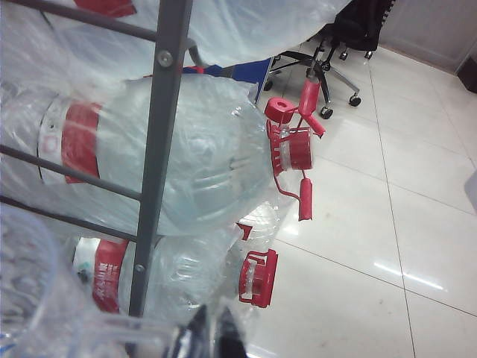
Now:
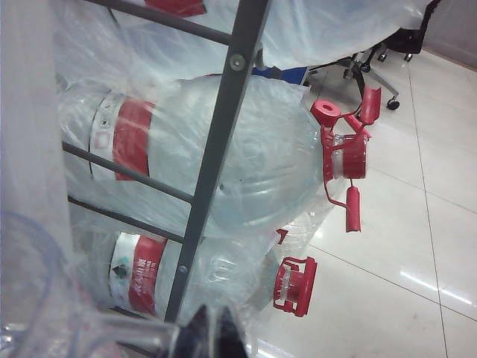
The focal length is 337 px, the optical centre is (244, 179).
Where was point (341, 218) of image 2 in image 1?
hidden
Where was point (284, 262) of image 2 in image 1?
[248, 257]
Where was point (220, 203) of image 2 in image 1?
[172, 199]
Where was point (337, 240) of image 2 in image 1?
[303, 233]
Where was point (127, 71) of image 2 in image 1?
[65, 72]
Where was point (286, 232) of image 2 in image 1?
[250, 227]
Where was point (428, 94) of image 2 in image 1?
[389, 89]
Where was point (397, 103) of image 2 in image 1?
[359, 99]
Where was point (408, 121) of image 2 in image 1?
[371, 117]
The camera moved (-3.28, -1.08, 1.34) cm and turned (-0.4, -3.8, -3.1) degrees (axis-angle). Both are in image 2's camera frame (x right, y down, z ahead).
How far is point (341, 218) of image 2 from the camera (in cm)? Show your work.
Match in image 1: hidden, so can't triangulate
Depth by eye ≈ 109.2 cm
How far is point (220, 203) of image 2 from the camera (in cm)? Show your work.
Match in image 1: (172, 199)
Lens distortion: small
With the camera's turn undone = (172, 199) rotated by (0.4, 3.8, 3.1) degrees = (194, 193)
Parallax in x = 194 − 220 = -26 px
Pixels from centre = 194 − 244 = -50 px
Depth = (focal length × move right − pixels from centre × move ahead) ÷ parallax = (337 × (-3.28) − (-50) × 1.34) ÷ (-26) = (-1105.36 − (-67)) ÷ (-26) = -1038.36 ÷ (-26) = 39.9 cm
